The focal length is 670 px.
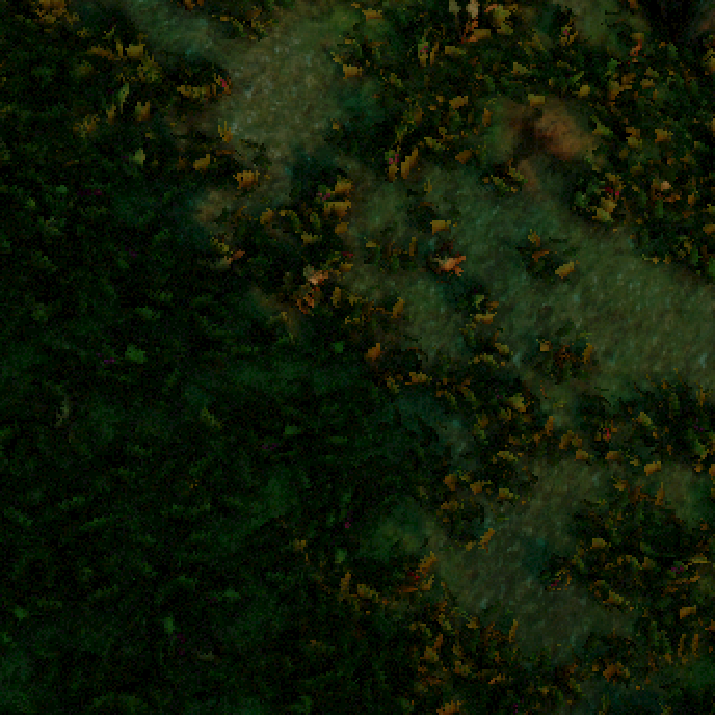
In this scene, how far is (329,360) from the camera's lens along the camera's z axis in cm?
850

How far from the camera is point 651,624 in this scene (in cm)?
836

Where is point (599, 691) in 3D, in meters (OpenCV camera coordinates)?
(3.15, 4.29, 8.40)

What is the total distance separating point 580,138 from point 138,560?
738cm

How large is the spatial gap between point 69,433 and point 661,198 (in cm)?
768

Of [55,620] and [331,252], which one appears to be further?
[331,252]

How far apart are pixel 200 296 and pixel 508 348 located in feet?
12.6

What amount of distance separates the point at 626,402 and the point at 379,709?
16.0ft

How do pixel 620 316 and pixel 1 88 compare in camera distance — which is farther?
pixel 620 316

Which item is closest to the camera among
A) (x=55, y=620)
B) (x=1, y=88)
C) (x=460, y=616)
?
(x=55, y=620)

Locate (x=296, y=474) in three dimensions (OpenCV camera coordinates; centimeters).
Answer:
(-66, 137, 816)

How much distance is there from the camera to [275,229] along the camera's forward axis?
8431 mm

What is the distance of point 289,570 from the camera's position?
8.00m

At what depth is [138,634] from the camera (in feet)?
23.9

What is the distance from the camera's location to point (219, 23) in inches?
329

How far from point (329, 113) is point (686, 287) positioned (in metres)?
5.35

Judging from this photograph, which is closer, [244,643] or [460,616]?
[244,643]

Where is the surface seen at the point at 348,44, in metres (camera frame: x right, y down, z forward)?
(-0.08, -4.16, 8.74)

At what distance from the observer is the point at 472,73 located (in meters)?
8.76

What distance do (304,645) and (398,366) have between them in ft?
11.1

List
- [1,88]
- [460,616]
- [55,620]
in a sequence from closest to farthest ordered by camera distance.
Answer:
[55,620] < [1,88] < [460,616]

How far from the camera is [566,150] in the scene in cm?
857

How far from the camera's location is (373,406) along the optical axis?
28.0 ft
